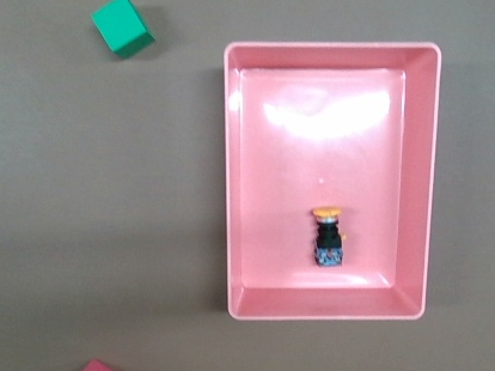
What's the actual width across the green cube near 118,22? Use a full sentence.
The physical width of the green cube near 118,22 comes out to 5.0 cm.

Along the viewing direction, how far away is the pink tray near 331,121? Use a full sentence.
The pink tray near 331,121 is at a depth of 62.0 cm.

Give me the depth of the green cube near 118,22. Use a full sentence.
Judging by eye, the green cube near 118,22 is 54.8 cm from the camera.

